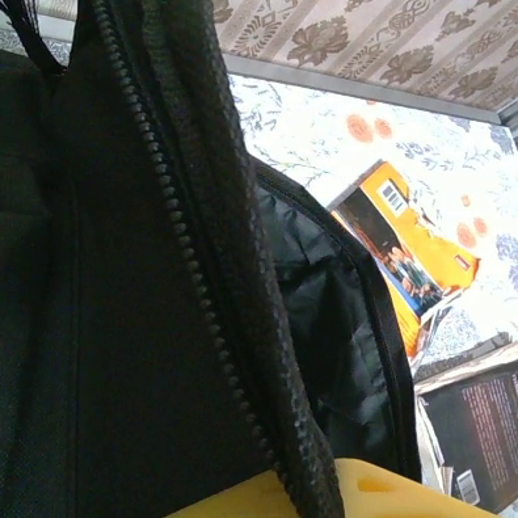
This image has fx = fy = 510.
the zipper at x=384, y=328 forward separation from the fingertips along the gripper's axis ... 0.19 metres
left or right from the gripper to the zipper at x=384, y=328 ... right
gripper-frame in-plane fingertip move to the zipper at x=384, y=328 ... right by 0.04 metres, then down by 0.07 metres
